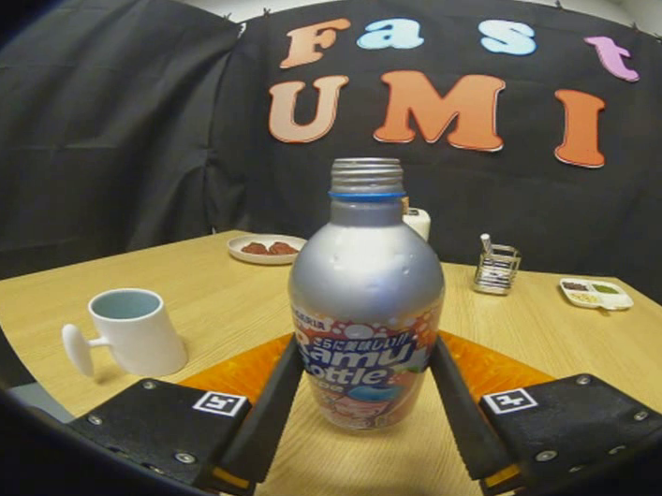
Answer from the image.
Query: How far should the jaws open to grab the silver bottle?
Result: roughly 5.8 centimetres
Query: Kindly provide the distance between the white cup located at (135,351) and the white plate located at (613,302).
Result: roughly 72.1 centimetres
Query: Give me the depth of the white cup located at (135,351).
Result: roughly 17.6 centimetres
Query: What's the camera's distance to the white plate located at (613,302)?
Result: roughly 42.7 centimetres
